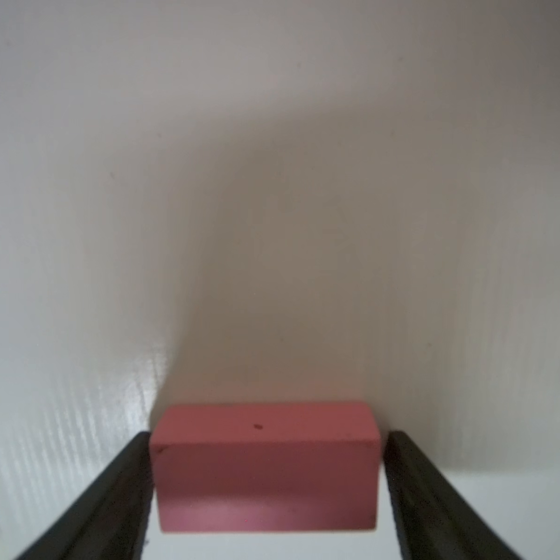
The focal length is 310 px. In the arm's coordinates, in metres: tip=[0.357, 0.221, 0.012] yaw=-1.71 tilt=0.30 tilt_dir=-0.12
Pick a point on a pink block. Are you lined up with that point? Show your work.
Pink block: at (265, 466)
Spot straight below the gripper: (265, 456)
Gap right in the picture: about 0.001 m
Gap up in the picture: about 0.007 m, ignoring height (the point only appears below the landing spot because of the viewpoint)
Picture right, in the arm's axes = (cos(yaw), sin(yaw)) = (cos(-1.71), sin(-1.71)) = (-0.139, -0.990)
Picture up, in the arm's axes = (-sin(yaw), cos(yaw)) = (0.990, -0.139)
Move = gap right * picture right + gap up * picture up = 0.001 * (-0.139, -0.990) + 0.007 * (0.990, -0.139) = (0.007, -0.002) m
Target = tip + move = (0.357, 0.221) + (0.007, -0.002) = (0.364, 0.219) m
Distance to move = sqrt(0.007^2 + (-0.002)^2) = 0.007 m
Lined up (within 0.02 m)? 0.007 < 0.02, so yes
